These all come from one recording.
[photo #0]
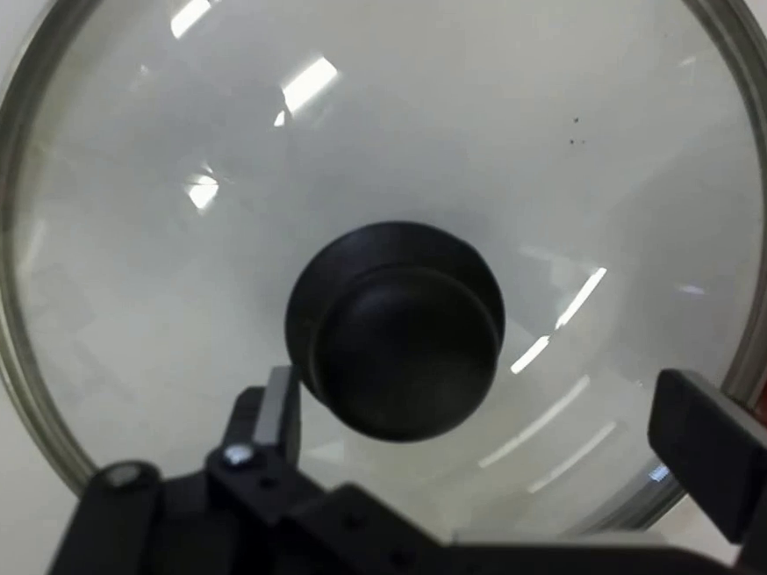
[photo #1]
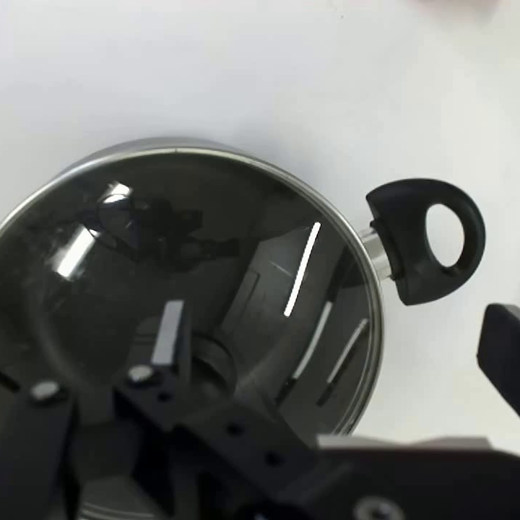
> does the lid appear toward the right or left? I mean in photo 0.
left
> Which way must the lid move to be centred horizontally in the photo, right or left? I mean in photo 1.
right
